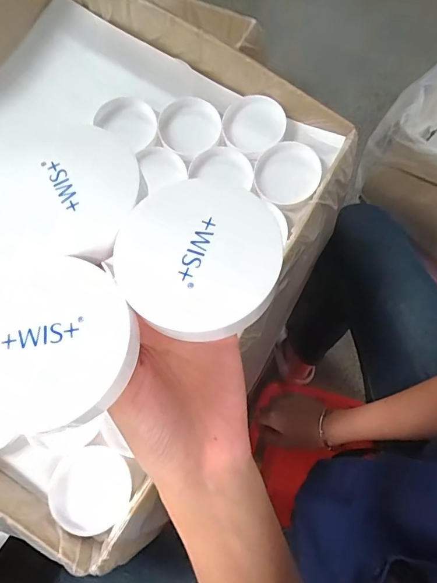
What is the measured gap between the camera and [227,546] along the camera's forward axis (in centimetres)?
20.5

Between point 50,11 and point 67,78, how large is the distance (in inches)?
4.79

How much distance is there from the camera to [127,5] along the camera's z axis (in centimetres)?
49.2

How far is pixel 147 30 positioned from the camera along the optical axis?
0.508m

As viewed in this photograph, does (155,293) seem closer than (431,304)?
Yes

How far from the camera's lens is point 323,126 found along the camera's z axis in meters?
0.464

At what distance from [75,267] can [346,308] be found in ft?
2.382

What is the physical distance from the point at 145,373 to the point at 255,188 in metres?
0.333

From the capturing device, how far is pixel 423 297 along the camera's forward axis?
54.3 centimetres

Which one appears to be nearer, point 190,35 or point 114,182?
point 114,182

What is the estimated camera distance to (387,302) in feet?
1.771

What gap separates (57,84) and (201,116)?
0.186 metres

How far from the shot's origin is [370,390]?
560 millimetres

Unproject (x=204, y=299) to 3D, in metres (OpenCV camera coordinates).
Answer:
(-0.006, 0.003, 0.168)

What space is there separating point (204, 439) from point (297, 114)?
420mm

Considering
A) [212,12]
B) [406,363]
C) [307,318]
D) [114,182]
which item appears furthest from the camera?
[212,12]

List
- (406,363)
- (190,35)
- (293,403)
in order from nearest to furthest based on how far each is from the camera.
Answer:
1. (190,35)
2. (406,363)
3. (293,403)

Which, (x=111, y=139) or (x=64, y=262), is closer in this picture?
(x=64, y=262)

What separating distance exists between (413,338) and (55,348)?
48.4cm

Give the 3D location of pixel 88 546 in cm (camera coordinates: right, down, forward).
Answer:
(-12.1, 23.6, 35.7)

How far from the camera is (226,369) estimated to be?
21.4cm

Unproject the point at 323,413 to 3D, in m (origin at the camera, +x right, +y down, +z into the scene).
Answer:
(0.155, 0.180, 0.573)

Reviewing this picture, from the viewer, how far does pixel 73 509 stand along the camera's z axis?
0.382 metres
